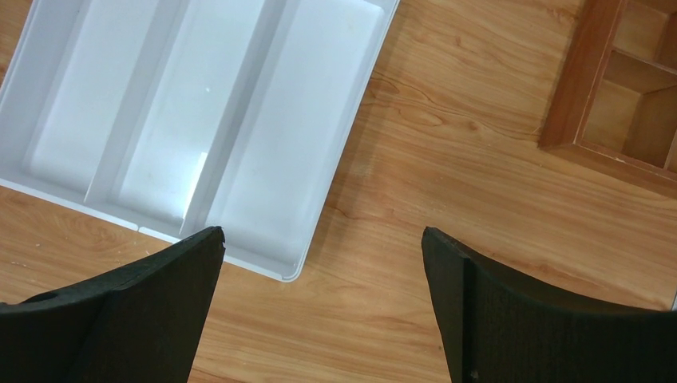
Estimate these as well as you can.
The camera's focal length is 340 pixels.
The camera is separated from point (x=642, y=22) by 0.341 meters.
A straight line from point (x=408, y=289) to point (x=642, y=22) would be 0.354 meters long.
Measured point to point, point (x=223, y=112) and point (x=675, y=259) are 0.477 meters apart.
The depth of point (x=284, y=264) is 0.319 meters.
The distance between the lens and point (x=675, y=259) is 0.351 meters.
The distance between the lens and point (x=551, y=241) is 0.342 meters.
